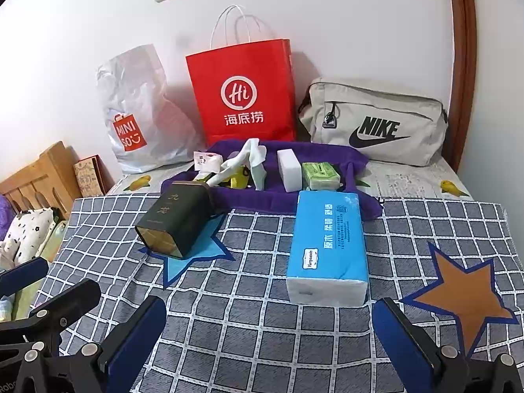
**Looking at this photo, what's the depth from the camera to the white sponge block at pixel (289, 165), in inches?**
Approximately 16.3 inches.

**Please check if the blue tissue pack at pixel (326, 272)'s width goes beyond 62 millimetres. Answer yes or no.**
Yes.

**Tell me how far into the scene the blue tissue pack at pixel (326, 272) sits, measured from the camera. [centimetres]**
The camera is 24.5 centimetres from the blue tissue pack at pixel (326, 272).

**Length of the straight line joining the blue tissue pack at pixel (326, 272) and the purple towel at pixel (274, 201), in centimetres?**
Estimated: 18.0 centimetres.

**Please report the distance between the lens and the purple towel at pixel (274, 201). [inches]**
I'd estimate 15.4 inches.

